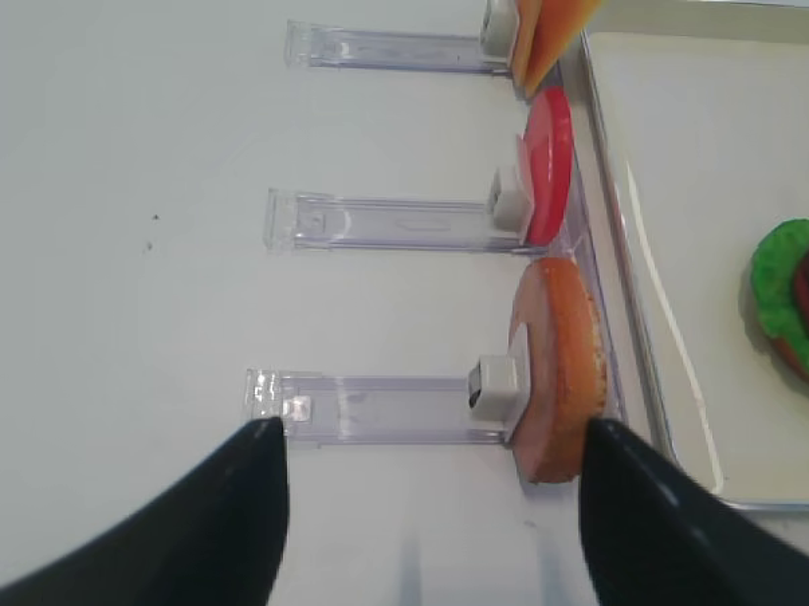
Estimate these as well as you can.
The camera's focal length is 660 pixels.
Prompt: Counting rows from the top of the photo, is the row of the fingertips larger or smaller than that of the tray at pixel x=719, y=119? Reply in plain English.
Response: The row number is larger for the fingertips.

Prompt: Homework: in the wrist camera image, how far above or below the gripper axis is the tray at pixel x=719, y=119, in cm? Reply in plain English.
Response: Viewed through the wrist-mounted camera, the tray at pixel x=719, y=119 is displaced vertically from the gripper's boresight by 1.5 centimetres up.

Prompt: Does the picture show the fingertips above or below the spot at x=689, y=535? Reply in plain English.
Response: In the picture, the fingertips are above the spot at x=689, y=535.

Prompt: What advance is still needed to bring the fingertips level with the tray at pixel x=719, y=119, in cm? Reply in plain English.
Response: The remaining forward travel before the fingers are even with the tray at pixel x=719, y=119 is 35.7 centimetres.

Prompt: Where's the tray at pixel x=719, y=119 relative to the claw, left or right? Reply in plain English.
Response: Measured against the claw, the tray at pixel x=719, y=119 lies right.

